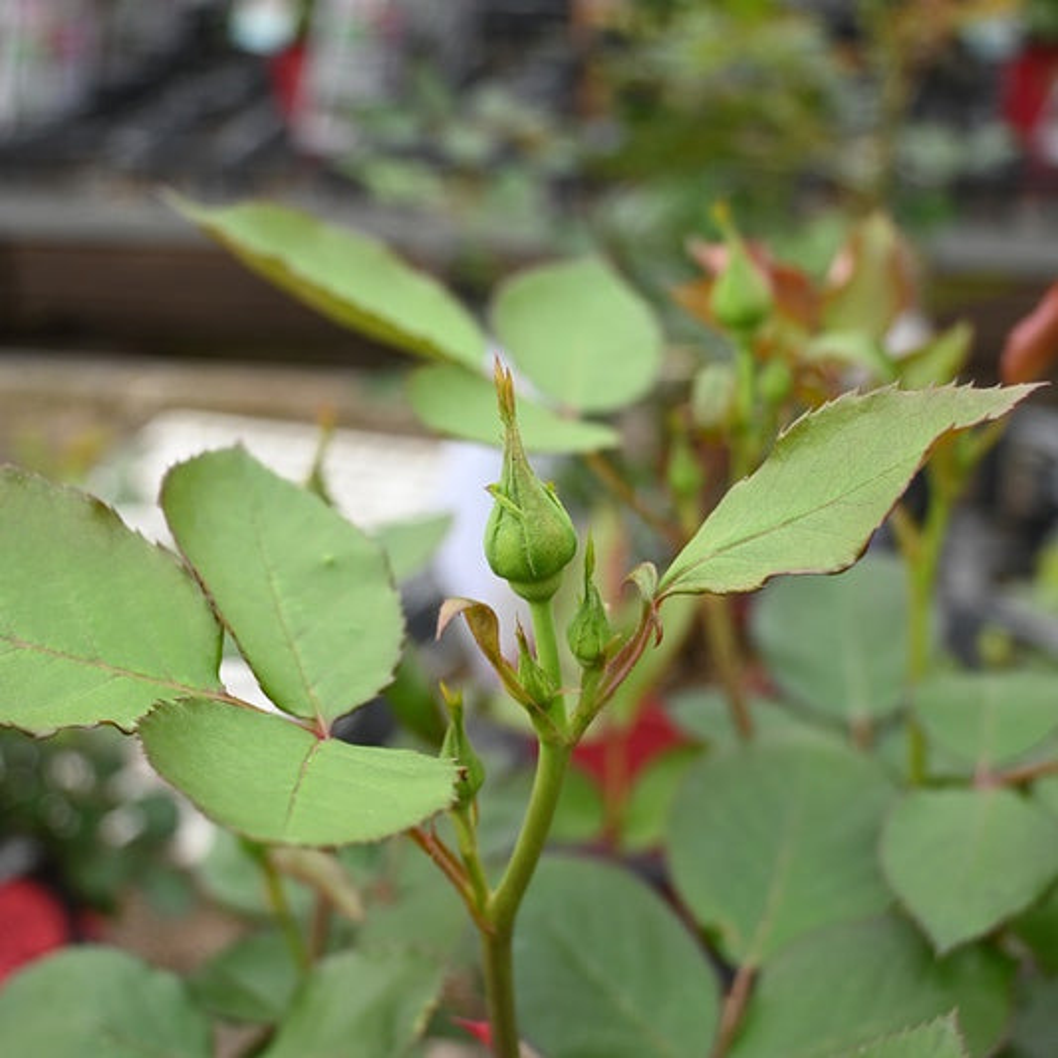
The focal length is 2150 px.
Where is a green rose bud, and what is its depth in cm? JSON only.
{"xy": [525, 517], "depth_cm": 28.4}
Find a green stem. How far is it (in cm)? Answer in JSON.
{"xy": [922, 600], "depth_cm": 40.0}
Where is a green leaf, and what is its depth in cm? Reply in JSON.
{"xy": [824, 485], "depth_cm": 28.3}
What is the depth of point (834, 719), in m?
0.456
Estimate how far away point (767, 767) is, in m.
0.385
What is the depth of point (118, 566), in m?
0.299
